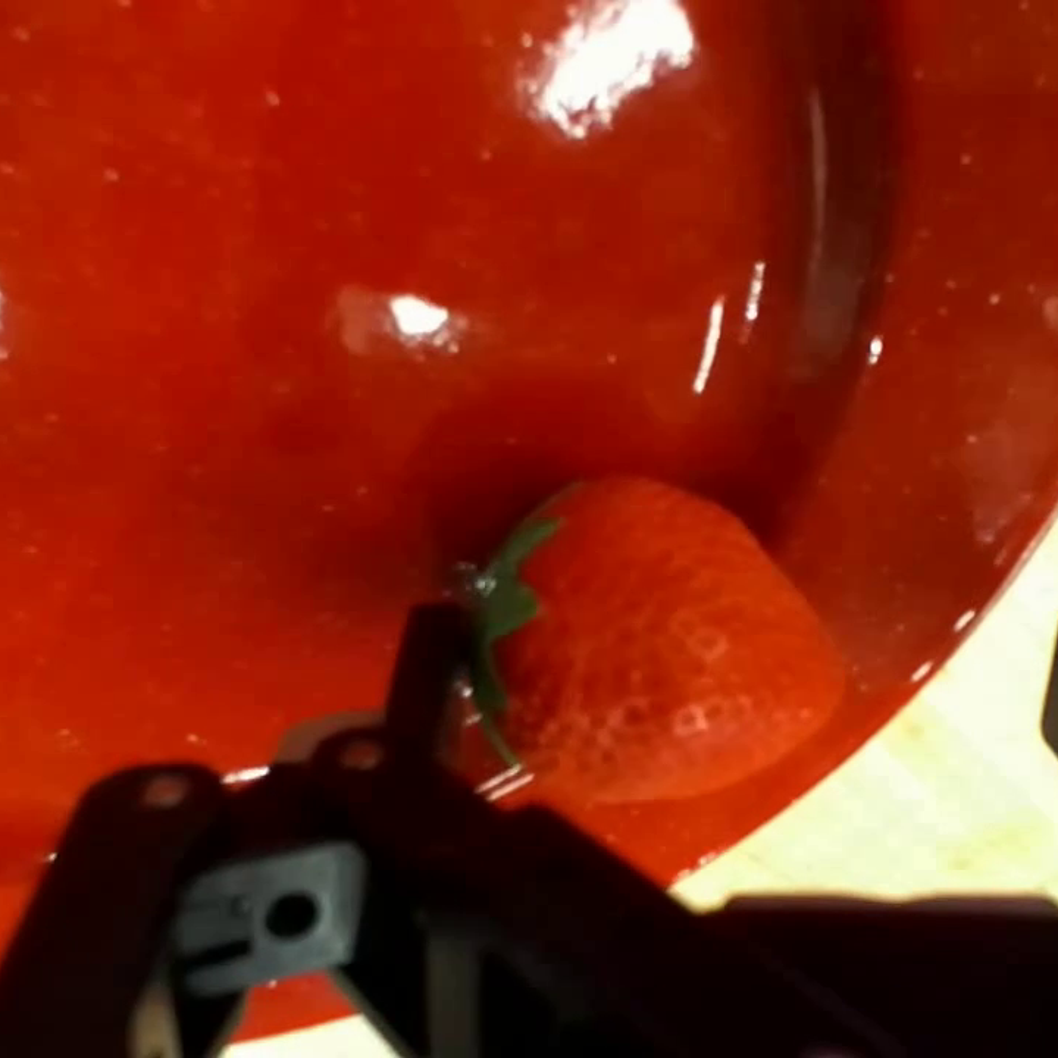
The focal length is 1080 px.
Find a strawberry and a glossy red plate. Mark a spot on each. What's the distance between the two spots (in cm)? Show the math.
Strawberry: at (660, 670), depth ≈ 13.7 cm
Glossy red plate: at (152, 299), depth ≈ 13.0 cm
Gap across the image ≈ 7.7 cm
Depth gap = 13.7 − 13.0 = 0.7 cm
Straight-line distance = √(gap across the image² + depth gap²) = √(7.7² + 0.7²) = 7.7 cm
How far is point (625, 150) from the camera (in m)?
0.13
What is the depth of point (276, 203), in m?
0.13
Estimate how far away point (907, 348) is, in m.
0.15
